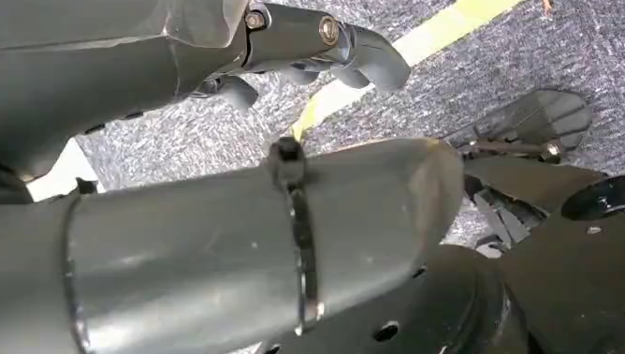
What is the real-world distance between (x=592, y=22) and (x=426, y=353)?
21.89 inches

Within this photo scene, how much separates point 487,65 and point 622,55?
15.4cm

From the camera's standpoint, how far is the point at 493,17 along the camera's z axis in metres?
0.549

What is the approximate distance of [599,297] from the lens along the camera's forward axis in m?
0.159

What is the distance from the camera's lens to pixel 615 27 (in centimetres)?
49.3

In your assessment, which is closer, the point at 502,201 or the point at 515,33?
the point at 502,201

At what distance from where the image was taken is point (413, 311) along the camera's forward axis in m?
0.133

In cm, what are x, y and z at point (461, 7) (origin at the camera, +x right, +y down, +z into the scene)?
(20.9, -23.8, 56.4)

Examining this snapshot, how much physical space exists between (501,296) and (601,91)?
521mm

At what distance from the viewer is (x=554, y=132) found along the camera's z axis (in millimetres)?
549

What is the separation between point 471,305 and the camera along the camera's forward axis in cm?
12.5

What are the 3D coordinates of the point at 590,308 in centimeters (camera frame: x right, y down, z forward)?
(10.8, 5.1, 15.5)

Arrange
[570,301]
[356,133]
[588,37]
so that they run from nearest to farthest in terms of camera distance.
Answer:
[570,301] < [588,37] < [356,133]

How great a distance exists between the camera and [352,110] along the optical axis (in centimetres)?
69.0

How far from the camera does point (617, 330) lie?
0.141 metres

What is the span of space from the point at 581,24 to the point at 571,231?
16.46 inches

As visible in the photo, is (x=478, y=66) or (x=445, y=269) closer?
(x=445, y=269)

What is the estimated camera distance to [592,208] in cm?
24.5

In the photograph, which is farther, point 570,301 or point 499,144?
point 499,144

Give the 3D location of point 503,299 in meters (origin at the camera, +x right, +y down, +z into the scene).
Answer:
(0.062, 0.039, 0.129)

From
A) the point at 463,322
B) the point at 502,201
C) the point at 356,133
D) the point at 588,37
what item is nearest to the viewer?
the point at 463,322

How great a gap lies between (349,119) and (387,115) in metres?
0.068

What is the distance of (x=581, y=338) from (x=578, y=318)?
0.011 metres
